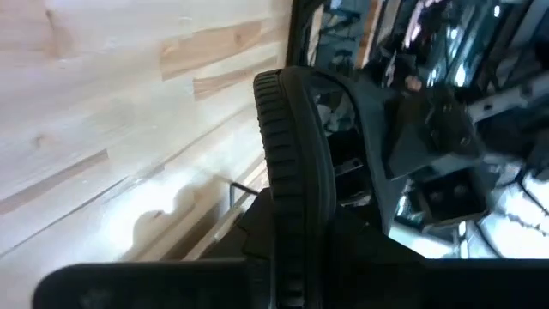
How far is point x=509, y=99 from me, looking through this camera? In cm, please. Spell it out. seventeen centimetres
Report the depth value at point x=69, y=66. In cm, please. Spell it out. twenty-one centimetres
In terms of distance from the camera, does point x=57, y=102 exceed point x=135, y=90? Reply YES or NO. NO
